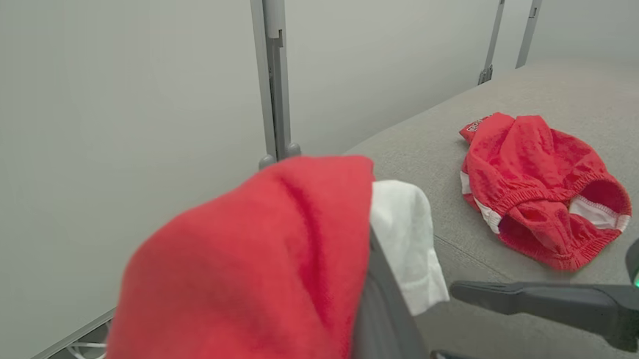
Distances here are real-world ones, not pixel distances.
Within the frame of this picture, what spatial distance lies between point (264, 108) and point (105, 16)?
0.324m

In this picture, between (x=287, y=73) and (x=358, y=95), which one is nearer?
(x=287, y=73)

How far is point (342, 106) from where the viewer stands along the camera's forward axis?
0.917 m

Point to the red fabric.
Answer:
(247, 299)

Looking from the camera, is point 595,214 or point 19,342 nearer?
point 595,214

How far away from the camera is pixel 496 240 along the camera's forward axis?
1.313 feet

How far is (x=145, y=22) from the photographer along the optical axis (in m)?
0.528

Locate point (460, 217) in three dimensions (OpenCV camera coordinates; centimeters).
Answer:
(17.4, 4.7, 43.5)

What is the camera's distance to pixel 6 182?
485 millimetres

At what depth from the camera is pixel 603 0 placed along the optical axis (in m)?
1.052

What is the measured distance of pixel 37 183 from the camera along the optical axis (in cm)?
51.2

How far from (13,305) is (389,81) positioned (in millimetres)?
940

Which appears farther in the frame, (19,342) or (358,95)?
(358,95)

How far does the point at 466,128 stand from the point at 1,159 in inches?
25.63

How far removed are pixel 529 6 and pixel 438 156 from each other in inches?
41.87

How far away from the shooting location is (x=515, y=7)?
1.252 metres

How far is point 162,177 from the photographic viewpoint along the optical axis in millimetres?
646

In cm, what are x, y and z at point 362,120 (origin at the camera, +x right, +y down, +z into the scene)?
(12.3, -16.7, 100.0)
